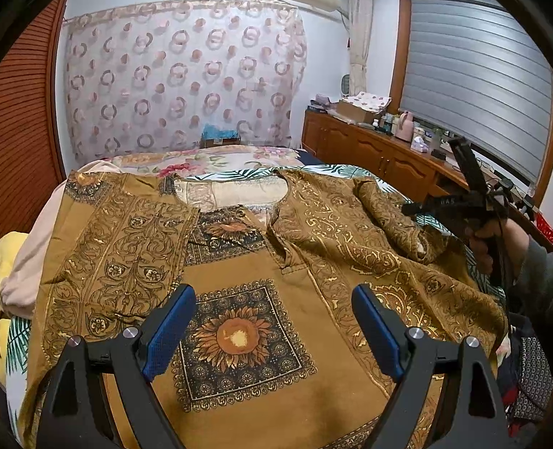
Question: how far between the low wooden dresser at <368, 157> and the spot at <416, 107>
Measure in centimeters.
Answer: 68.7 centimetres

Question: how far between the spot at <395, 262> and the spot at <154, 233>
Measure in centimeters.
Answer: 25.7 centimetres

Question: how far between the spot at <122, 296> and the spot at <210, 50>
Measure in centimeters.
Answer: 201.2 centimetres

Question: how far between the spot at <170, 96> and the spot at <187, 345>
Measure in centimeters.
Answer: 196.2 centimetres

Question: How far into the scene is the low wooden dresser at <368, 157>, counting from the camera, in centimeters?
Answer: 147.2 centimetres from the camera.

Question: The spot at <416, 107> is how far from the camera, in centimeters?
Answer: Around 138.1 centimetres.

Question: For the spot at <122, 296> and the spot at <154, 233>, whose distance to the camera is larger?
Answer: The spot at <154, 233> lies farther out.

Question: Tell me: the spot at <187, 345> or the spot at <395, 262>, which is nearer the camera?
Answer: The spot at <187, 345> is closest.

